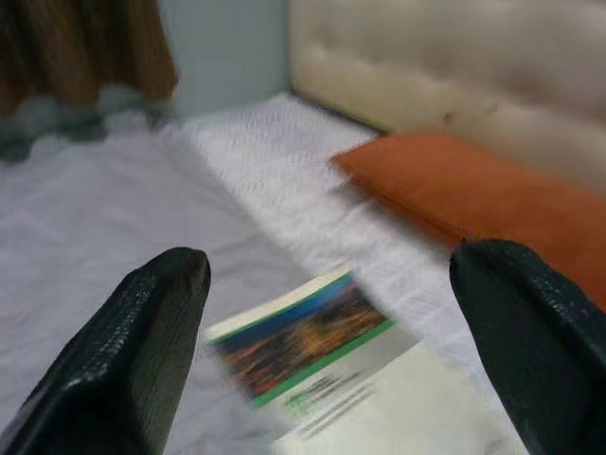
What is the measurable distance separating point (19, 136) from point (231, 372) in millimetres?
742

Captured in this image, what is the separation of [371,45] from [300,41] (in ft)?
0.766

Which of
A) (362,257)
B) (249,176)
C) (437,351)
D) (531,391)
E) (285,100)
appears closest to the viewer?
(531,391)

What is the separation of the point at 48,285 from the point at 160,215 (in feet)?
0.609

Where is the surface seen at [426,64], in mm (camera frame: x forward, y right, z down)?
(755, 238, -325)

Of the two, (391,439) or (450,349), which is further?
(450,349)

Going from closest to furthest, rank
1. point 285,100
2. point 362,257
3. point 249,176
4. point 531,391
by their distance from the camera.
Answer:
1. point 531,391
2. point 362,257
3. point 249,176
4. point 285,100

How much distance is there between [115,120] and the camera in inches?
33.36

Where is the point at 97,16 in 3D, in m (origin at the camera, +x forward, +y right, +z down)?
(0.731, -0.407, -0.410)

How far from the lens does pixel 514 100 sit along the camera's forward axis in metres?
0.648

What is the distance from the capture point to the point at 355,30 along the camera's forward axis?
83.8cm

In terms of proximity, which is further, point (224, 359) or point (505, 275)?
point (224, 359)

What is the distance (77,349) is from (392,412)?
369 millimetres

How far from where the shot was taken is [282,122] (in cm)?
94.6

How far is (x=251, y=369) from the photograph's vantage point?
39.1 cm

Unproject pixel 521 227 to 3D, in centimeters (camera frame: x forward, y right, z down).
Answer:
(46.2, 26.0, -0.2)

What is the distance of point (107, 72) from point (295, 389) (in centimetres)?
75.1

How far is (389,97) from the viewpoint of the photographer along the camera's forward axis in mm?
831

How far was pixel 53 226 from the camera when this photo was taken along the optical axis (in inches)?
23.18

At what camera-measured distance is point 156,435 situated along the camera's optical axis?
7.0 centimetres

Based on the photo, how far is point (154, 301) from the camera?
7.0 centimetres

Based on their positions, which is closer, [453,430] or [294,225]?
[453,430]

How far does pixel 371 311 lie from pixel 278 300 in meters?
0.115
